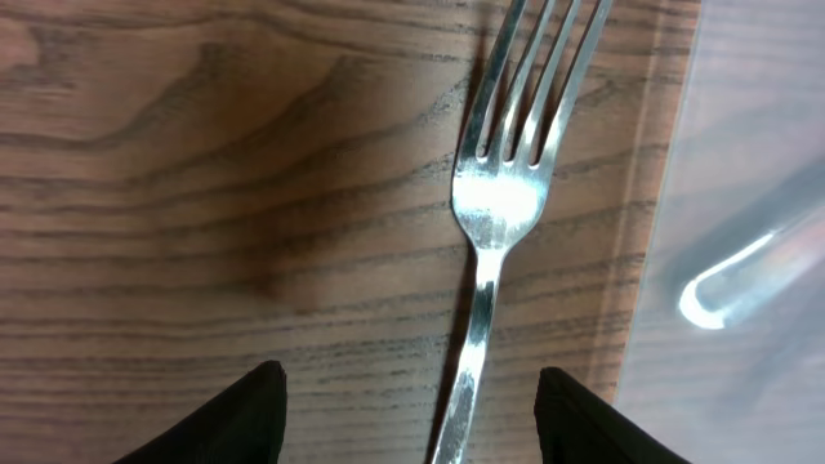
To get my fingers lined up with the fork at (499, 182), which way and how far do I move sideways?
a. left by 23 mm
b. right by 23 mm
b. right by 23 mm
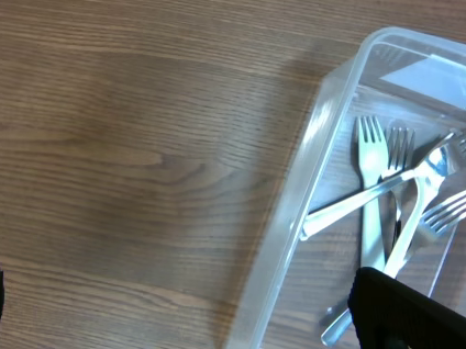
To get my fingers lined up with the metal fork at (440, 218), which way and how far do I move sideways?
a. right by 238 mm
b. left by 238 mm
a. right by 238 mm
